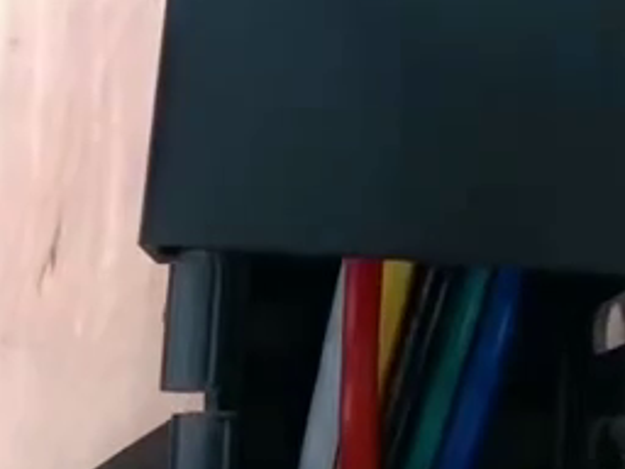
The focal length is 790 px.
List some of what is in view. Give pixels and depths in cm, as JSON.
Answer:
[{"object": "black slotted channel", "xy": [443, 72], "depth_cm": 7.3}]

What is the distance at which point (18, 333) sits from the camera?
0.346 ft

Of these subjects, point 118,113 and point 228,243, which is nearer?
point 228,243

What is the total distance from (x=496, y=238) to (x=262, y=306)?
3.8cm

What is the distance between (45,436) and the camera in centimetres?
10.2

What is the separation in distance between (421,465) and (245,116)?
0.047m

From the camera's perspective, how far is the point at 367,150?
72mm

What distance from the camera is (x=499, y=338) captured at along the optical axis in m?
0.093

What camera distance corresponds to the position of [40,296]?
0.106 metres

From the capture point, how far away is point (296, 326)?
9.8 centimetres

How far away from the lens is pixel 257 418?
96 millimetres

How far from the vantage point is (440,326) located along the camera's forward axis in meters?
0.095

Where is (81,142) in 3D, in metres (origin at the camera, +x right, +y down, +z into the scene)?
(-0.032, -0.012, 0.111)

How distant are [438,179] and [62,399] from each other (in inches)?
2.39

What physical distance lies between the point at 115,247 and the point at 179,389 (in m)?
0.039

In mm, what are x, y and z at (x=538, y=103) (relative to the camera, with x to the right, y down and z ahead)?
(20, -12, 72)

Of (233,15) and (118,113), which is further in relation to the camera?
(118,113)
